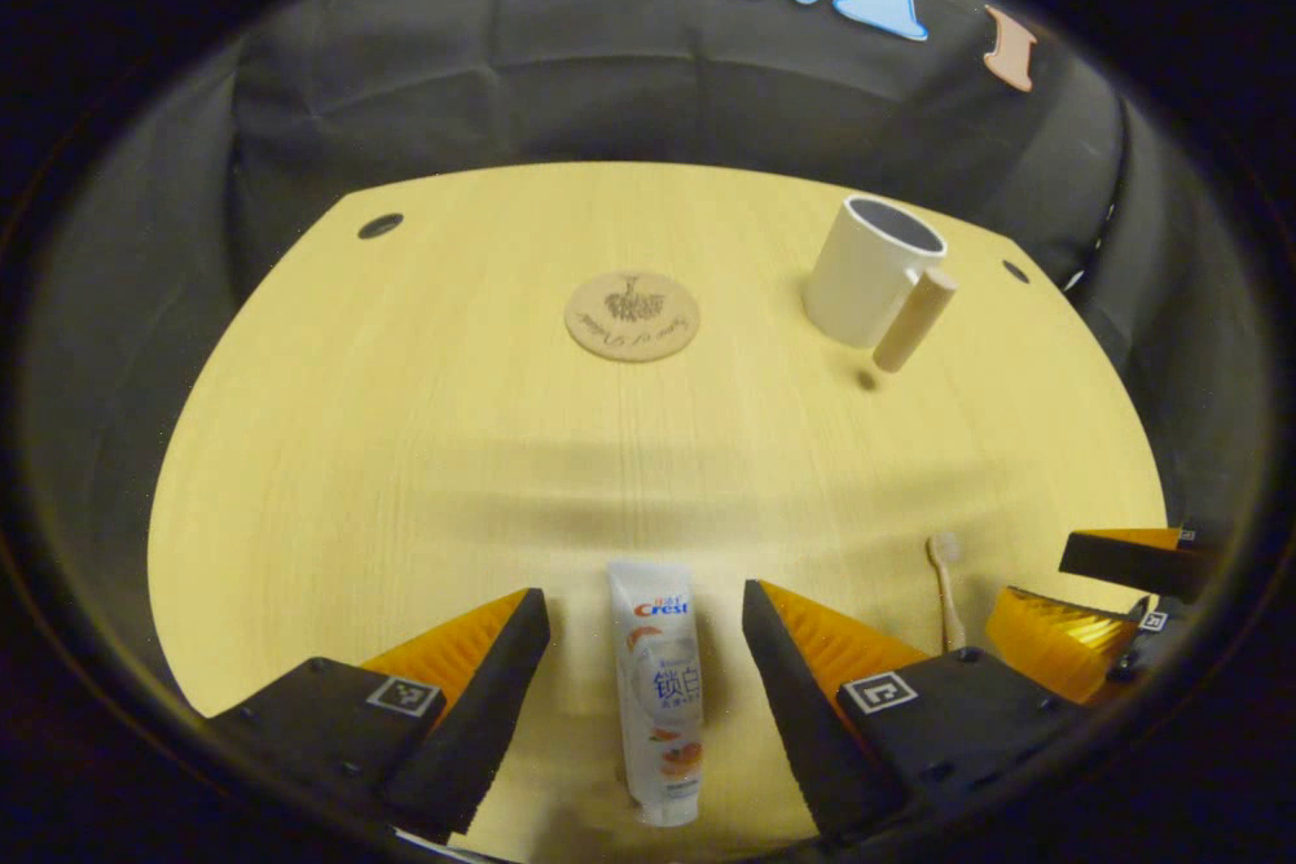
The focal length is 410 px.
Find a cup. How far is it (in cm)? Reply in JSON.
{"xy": [883, 246], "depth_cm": 21.2}
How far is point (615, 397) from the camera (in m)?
0.24
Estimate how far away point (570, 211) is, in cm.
36.8
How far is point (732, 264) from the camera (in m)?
0.32
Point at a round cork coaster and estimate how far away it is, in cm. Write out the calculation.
Location: (629, 315)
Edge pixels: (565, 316), (698, 316)
Size in pixels = 698 - 565 = 133 px
Actual size ≈ 9.3 cm
Distance from the camera = focal length * actual size / size in pixels = 410 * 9.3 / 133 = 28.7 cm
